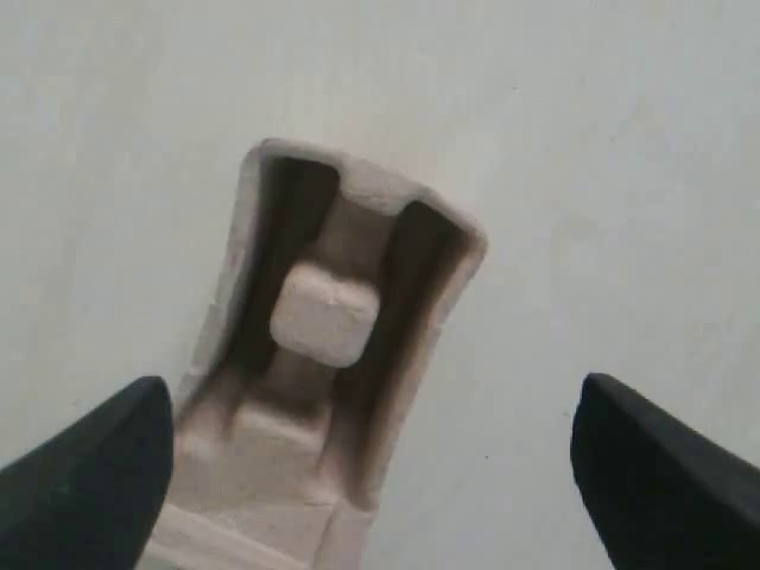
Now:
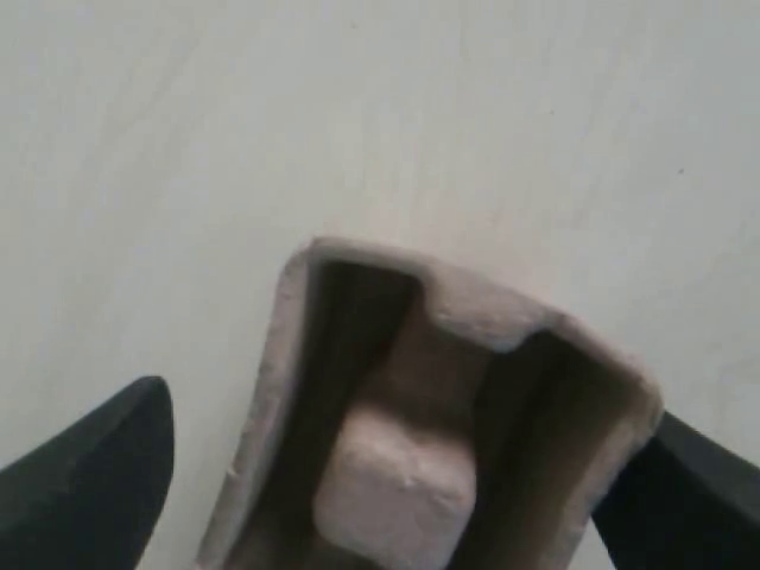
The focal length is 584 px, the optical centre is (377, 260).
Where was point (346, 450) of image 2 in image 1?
[291, 283]
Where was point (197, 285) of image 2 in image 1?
[175, 194]
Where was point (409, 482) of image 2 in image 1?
[332, 302]
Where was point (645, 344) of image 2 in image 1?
[503, 222]
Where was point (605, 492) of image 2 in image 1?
on the gripper
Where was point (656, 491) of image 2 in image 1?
on the gripper
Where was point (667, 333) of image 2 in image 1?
[518, 213]
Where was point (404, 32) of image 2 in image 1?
out of view
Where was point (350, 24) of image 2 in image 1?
out of view
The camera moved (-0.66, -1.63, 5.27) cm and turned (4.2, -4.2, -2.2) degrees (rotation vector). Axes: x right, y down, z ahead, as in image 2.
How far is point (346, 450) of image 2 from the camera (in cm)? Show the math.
Same point in image 1: (291, 283)
Lens distortion: small
Corrected for the turn = (291, 283) rotated by (-4.2, 4.2, 2.2) degrees = (332, 323)
Disparity in y = 323 − 450 = -127 px
Pixels from centre = 323 − 260 = 63 px
Depth = (focal length × move down − pixels from centre × move ahead) ÷ disparity = (584 × (-1.63) − 63 × 5.27) ÷ (-127) = (-951.92 − 332.01) ÷ (-127) = -1283.93 ÷ (-127) = 10.1 cm
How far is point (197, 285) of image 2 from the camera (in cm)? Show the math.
Same point in image 1: (175, 194)
Lens distortion: small
Corrected for the turn = (175, 194) rotated by (-4.2, 4.2, 2.2) degrees = (225, 231)
Disparity in y = 231 − 285 = -54 px
Pixels from centre = 231 − 260 = -29 px
Depth = (focal length × move down − pixels from centre × move ahead) ÷ disparity = (584 × (-1.63) − (-29) × 5.27) ÷ (-54) = (-951.92 − (-152.83)) ÷ (-54) = -799.09 ÷ (-54) = 14.8 cm
